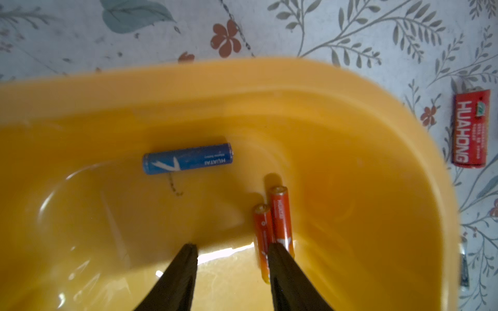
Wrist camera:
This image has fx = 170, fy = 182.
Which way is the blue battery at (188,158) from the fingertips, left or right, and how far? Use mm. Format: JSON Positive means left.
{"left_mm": 23}

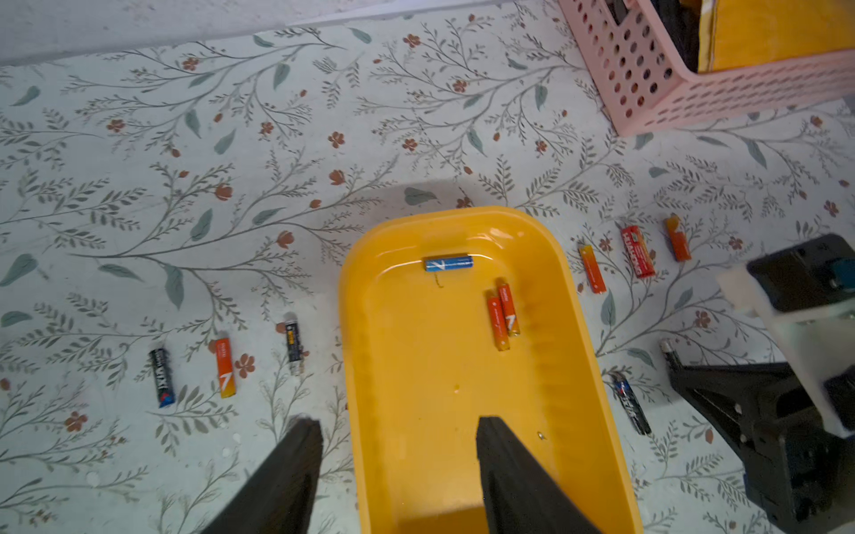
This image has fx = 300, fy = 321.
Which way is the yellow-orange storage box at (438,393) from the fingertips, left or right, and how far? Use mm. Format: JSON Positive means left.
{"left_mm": -25}

